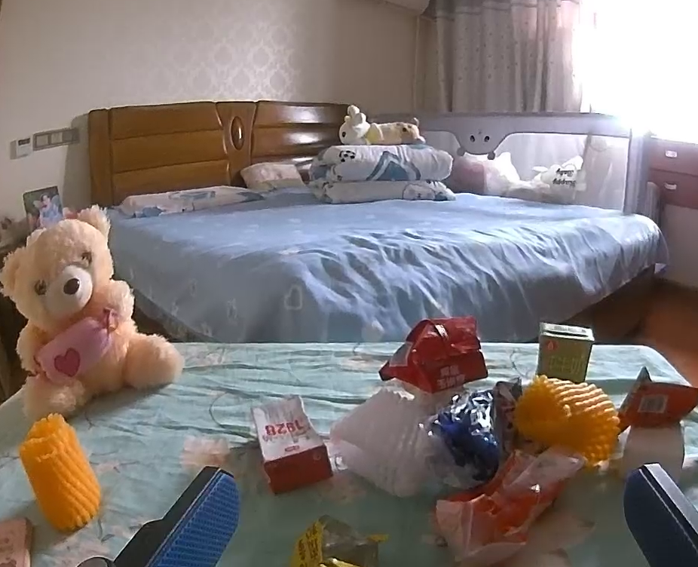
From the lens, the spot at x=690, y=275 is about 2.18 m away.
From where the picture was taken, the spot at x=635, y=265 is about 1.40 m away.
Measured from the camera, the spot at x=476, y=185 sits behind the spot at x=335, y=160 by 0.42 m.
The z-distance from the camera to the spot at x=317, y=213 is 1.51 m.
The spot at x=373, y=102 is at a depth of 3.12 m.
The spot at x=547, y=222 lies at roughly 1.24 m from the camera.
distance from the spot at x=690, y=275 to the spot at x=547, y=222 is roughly 1.68 m
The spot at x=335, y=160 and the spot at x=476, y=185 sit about 0.84 m from each other.
